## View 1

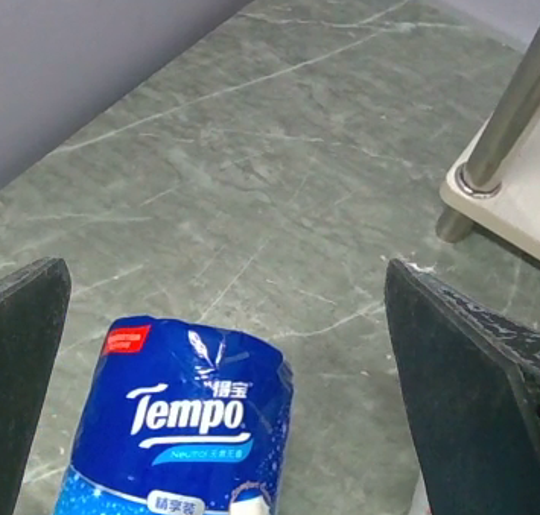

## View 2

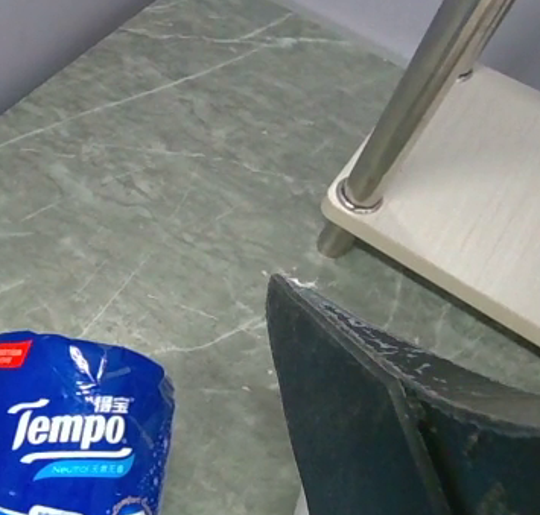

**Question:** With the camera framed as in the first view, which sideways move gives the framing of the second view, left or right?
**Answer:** Right

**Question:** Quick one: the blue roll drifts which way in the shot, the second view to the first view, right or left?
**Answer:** Right

